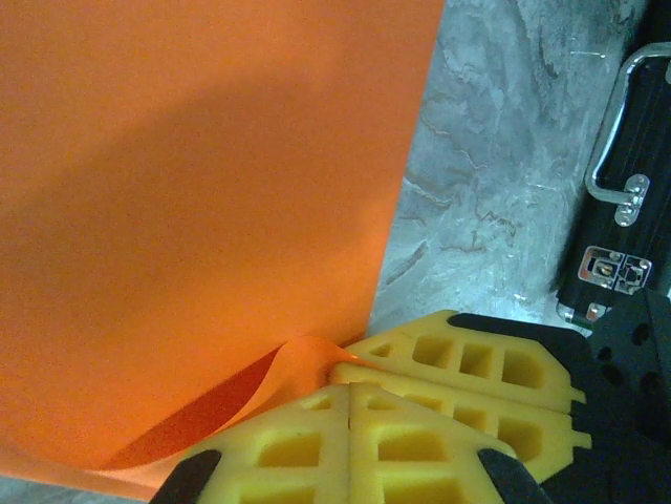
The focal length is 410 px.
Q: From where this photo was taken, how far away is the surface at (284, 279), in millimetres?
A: 100 mm
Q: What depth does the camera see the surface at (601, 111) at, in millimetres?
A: 281 mm
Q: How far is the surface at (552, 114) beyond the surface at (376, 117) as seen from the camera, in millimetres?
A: 103 mm
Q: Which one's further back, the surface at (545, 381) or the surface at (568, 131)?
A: The surface at (568, 131)
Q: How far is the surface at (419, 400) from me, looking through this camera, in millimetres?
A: 106 mm
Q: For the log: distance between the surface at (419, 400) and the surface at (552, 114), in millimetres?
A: 174 mm
